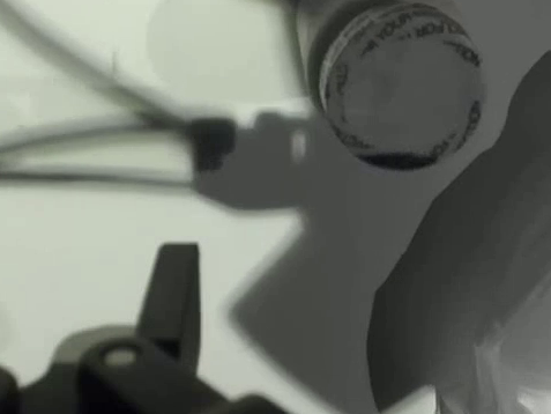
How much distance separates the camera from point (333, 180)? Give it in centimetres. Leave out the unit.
30.7
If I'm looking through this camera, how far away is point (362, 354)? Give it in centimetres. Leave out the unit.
34.1
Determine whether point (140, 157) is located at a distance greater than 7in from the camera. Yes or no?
yes
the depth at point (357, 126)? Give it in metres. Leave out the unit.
0.207
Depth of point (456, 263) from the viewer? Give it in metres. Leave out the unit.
0.323
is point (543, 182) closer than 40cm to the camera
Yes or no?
yes
